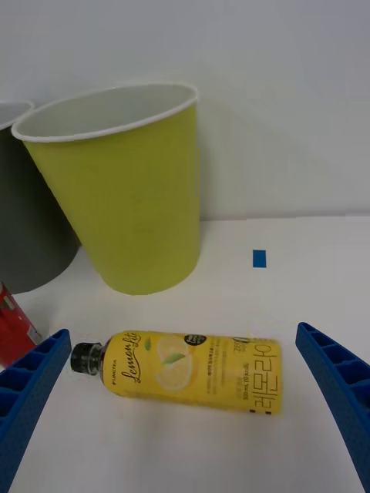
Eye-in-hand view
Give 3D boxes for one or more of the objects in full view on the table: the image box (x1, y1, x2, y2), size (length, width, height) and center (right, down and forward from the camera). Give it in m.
- yellow bottle: [71, 331, 282, 414], [0.199, 0.052, 0.064], [-0.015, 0.123, 0.288] m

